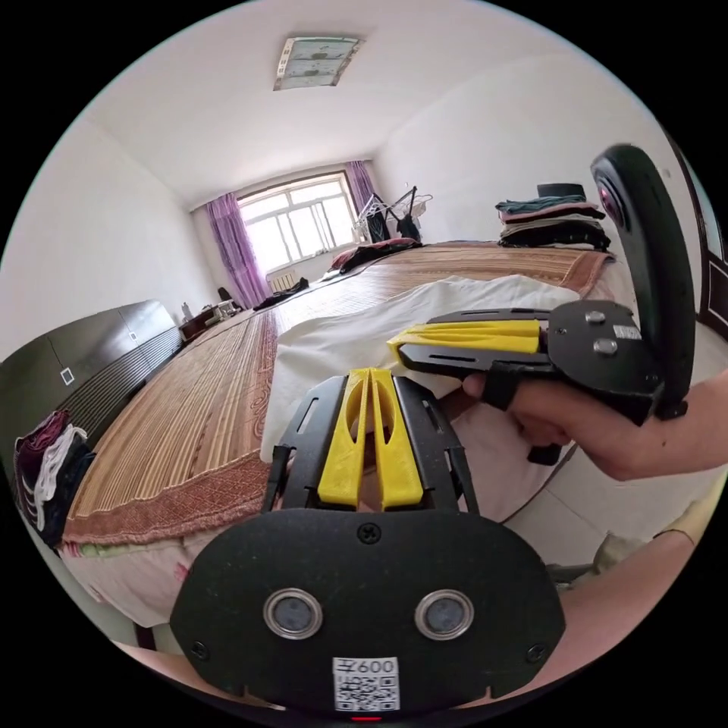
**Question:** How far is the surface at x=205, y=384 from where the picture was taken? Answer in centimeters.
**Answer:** 57.1 centimeters

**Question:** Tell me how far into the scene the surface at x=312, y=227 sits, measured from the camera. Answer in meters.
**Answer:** 4.881 meters

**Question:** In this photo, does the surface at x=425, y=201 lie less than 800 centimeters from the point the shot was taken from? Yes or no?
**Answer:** yes

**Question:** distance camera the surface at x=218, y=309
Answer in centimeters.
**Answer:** 272.1 centimeters

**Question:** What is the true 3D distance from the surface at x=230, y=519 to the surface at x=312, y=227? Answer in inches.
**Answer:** 249.9 inches

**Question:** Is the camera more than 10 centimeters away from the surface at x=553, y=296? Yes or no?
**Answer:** yes

